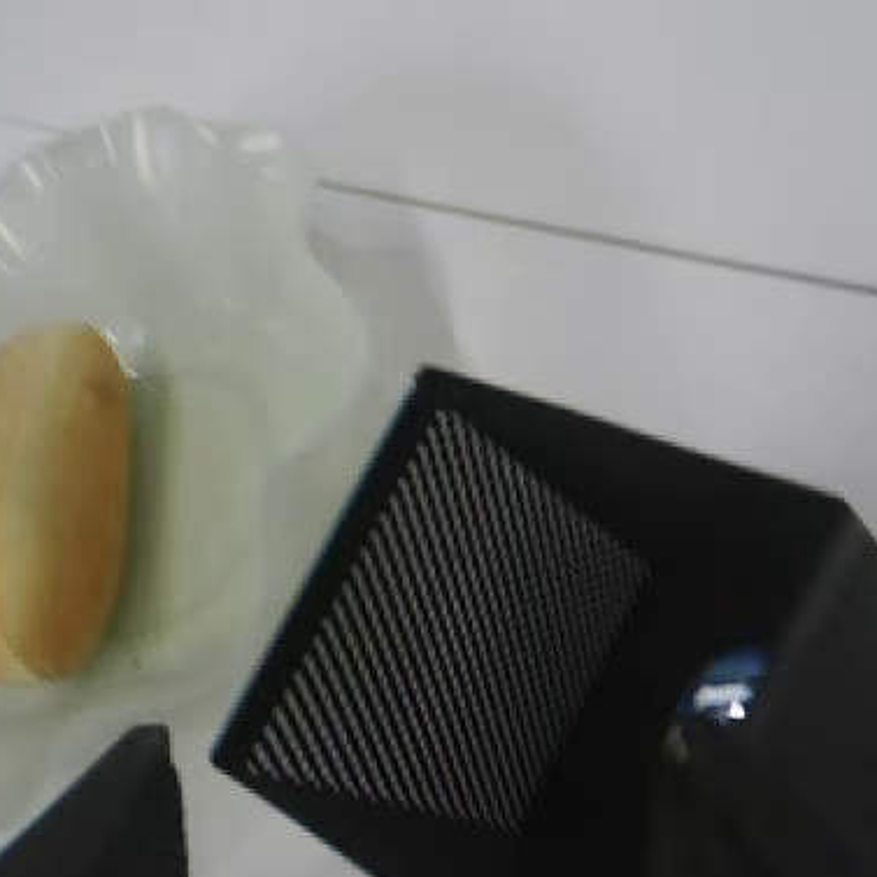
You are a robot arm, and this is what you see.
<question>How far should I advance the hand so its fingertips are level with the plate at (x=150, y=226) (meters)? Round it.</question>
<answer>approximately 0.27 meters</answer>
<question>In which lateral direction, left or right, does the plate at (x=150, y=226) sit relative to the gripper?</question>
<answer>left</answer>
